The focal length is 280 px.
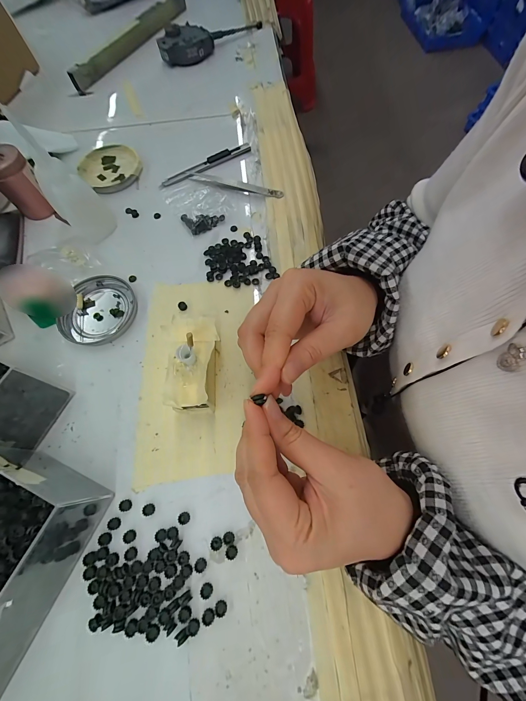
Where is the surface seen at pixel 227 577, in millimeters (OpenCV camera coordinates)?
(-27, 170, 211)

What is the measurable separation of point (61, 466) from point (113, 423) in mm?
53

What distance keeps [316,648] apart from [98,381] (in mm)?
273

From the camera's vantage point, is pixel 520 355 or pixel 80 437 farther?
pixel 80 437

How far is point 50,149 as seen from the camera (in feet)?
1.276

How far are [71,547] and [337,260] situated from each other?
0.308 metres

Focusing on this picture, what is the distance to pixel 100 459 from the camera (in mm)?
245

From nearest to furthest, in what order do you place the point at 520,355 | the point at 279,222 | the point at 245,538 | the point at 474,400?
the point at 520,355 → the point at 474,400 → the point at 245,538 → the point at 279,222

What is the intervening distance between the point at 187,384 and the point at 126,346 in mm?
96

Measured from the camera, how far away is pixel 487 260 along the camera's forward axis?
0.172 metres

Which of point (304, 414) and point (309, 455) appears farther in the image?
point (304, 414)

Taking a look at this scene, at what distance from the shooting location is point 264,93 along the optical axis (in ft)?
1.388

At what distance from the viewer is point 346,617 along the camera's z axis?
194mm

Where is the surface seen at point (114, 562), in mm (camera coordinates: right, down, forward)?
(-113, 161, 214)

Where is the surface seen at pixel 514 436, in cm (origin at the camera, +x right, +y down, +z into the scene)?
(13.1, 4.5, 14.7)

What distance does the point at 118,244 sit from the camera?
0.330 meters

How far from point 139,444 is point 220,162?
0.361 m

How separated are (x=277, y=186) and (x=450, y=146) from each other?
2.165 metres

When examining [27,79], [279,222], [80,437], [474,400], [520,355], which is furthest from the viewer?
[27,79]

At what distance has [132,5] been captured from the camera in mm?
578

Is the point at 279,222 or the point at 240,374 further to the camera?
the point at 279,222

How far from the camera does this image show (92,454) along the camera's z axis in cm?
24.7

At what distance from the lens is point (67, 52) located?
0.591 meters
